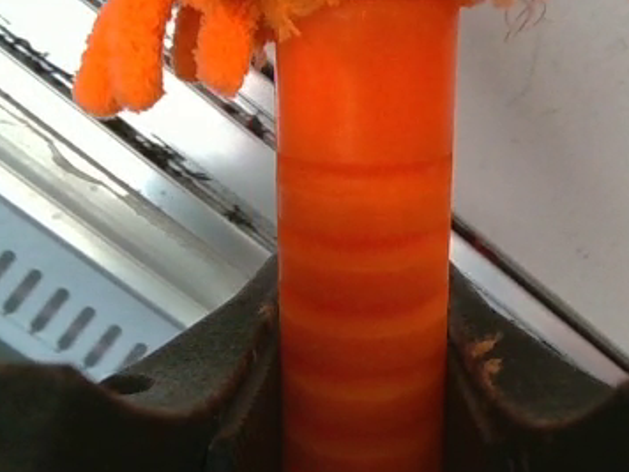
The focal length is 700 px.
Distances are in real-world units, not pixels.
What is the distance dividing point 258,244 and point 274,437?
168mm

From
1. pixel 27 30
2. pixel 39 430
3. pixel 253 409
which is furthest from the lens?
pixel 27 30

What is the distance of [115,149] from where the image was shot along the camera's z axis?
245 mm

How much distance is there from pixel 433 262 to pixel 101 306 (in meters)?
0.187

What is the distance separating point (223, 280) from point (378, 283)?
17.3 cm

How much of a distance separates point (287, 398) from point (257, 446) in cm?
1.8

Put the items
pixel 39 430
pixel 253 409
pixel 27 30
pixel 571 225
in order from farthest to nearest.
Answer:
pixel 571 225, pixel 27 30, pixel 253 409, pixel 39 430

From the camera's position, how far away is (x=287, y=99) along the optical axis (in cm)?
8.8

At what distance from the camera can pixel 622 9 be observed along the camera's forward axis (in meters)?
0.254

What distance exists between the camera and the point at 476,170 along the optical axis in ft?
0.854

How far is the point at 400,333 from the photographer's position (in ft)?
0.299

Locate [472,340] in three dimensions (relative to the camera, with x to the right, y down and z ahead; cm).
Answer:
(2.1, 1.4, 9.3)

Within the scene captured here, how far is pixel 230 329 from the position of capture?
0.098 m

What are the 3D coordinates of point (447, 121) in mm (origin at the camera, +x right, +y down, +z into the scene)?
(17, -15, 89)

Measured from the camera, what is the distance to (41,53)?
23.9 centimetres

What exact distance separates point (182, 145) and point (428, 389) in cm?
17.2

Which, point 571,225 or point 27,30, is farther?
point 571,225

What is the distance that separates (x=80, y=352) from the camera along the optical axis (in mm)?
257

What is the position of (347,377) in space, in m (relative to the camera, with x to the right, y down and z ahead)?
(0.004, 0.018, 0.092)

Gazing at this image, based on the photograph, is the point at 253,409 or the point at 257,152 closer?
the point at 253,409

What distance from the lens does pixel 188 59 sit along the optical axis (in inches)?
3.37

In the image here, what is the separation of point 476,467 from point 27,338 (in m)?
0.214

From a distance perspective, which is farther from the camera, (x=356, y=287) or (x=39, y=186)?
(x=39, y=186)
